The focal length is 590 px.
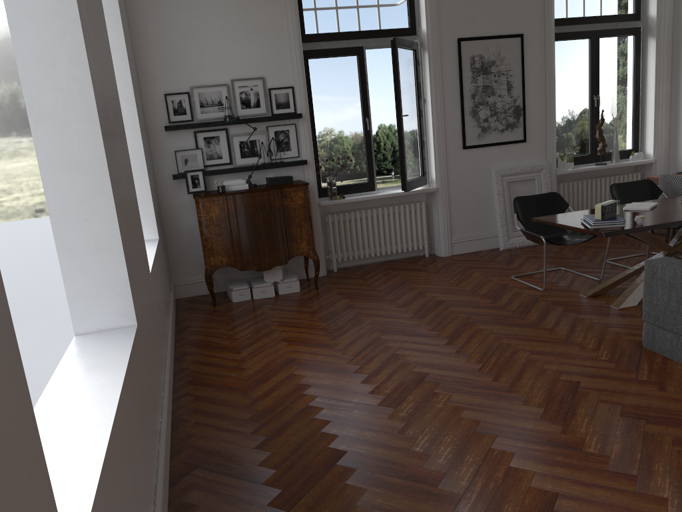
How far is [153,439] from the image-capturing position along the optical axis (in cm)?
292

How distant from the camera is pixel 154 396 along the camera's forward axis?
129 inches

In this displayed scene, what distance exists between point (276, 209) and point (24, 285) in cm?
649

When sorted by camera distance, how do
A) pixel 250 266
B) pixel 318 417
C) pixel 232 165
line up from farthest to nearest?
pixel 232 165 > pixel 250 266 > pixel 318 417

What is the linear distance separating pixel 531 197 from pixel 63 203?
4.80 meters

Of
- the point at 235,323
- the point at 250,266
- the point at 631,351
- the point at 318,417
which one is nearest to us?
the point at 318,417

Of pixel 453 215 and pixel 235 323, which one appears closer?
pixel 235 323

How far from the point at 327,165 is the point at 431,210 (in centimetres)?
152

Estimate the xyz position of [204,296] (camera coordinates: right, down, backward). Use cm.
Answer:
(-160, 32, -690)

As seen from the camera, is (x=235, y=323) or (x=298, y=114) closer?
(x=235, y=323)

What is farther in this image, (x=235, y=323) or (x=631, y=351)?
(x=235, y=323)

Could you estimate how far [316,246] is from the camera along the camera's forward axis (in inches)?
283

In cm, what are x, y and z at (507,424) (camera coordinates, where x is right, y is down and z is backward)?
(96, 89, -340)

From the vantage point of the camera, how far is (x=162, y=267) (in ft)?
18.5

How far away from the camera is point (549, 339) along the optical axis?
15.1 ft

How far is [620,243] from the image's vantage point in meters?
7.44

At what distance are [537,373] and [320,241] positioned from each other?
3.70 m

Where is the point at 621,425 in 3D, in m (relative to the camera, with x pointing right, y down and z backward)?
(1.55, 0.86, -3.27)

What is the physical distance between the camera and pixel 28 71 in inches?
104

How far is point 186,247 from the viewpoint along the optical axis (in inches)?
269

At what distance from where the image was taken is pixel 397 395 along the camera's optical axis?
391 cm

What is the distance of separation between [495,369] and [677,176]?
3.97 metres

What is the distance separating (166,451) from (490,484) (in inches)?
69.0
